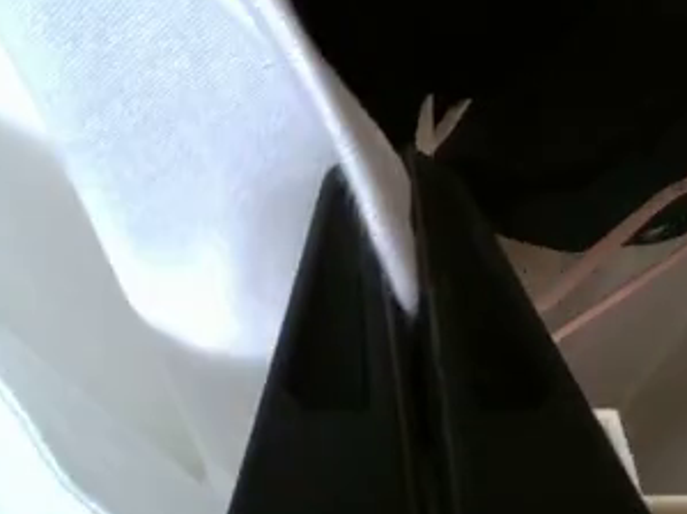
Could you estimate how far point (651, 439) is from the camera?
1220 mm
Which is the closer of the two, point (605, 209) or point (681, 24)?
point (681, 24)
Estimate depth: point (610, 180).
562 mm
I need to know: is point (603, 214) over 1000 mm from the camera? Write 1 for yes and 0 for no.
0
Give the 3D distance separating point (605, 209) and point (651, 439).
767 mm
